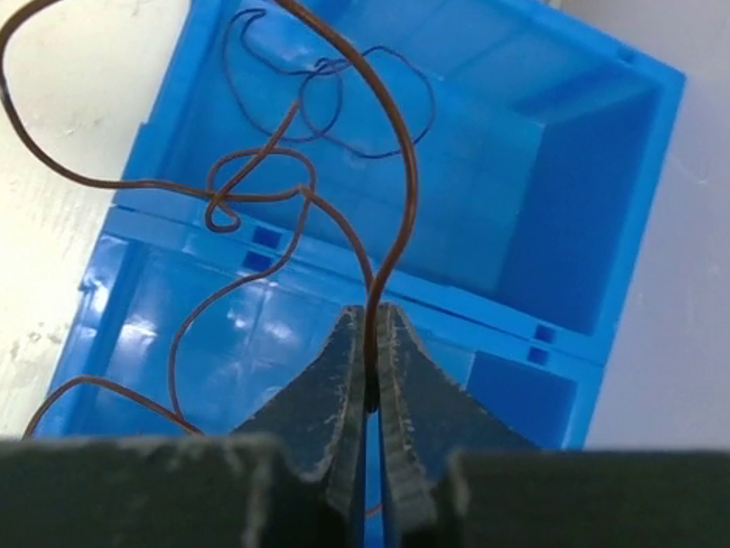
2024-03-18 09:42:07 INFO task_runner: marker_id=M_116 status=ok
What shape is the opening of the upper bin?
The opening of the upper bin is rectangular.
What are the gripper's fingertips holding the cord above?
The plastic bins
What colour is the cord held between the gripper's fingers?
The cord is brown.
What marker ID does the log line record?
M_116
What is the true 3D distance from point (x=710, y=100) to the blue bin at (x=590, y=144)?
Close to 7.4 centimeters.
